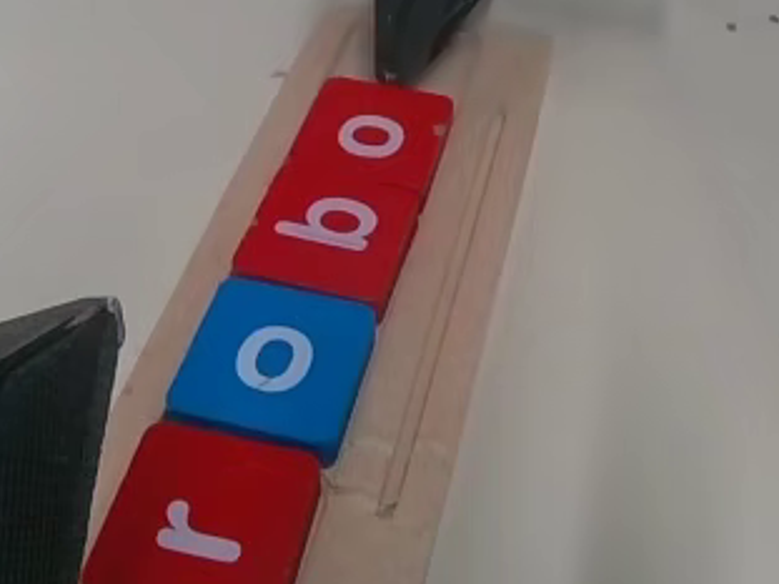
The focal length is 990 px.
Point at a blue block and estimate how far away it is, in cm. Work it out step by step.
Location: (274, 362)
Endpoints: (197, 336), (356, 389)
Span in the image = √((356 - 197)² + (389 - 336)²) = 168 px
True span ≈ 3.1 cm
Distance from the camera = focal length · true span / span in the image = 990 · 3.1 / 168 = 18.3 cm
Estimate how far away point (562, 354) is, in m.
0.191
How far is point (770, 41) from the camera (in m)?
0.256
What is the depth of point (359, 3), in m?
0.263
